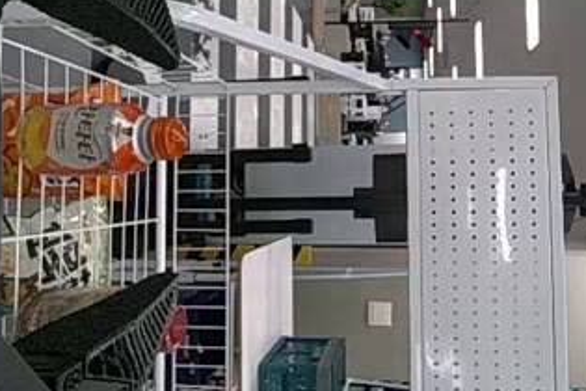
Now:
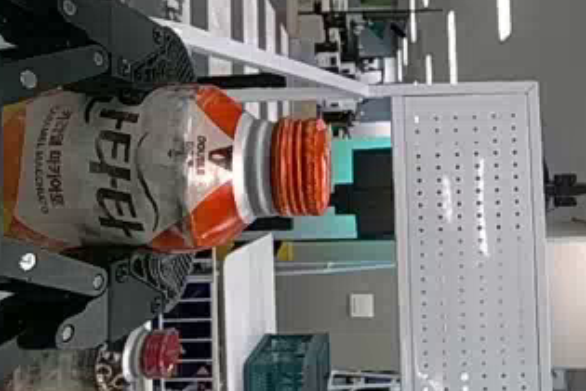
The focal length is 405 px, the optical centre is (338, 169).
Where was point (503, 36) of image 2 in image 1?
[531, 45]
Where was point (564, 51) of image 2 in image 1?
out of view
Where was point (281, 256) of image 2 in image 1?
[301, 260]
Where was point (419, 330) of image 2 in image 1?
[430, 328]
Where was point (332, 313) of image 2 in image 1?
[349, 320]
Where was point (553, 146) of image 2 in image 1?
[582, 157]
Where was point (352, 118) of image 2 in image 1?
[376, 127]
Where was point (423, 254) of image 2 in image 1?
[435, 249]
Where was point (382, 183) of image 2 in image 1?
[402, 188]
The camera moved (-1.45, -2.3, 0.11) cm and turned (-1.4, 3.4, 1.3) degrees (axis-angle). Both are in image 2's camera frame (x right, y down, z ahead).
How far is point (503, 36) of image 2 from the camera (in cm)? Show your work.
Match in image 1: (531, 45)
Lens distortion: small
Corrected for the turn = (531, 45) rotated by (1.4, -3.4, -1.3) degrees = (501, 33)
Disparity in y = 33 − 36 = -3 px, too small to triangulate
Depth by eye ≈ 382.5 cm
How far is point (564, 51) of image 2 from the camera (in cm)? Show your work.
Match in image 1: out of view, so can't triangulate
Depth by eye ≈ 285.1 cm
